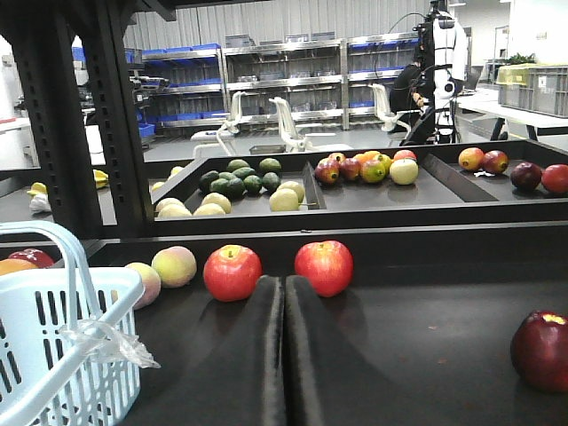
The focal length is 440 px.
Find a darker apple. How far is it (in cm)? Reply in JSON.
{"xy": [540, 351], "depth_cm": 47.1}
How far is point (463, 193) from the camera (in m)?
1.185
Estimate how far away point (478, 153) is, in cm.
141.4
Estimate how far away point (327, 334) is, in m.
0.087
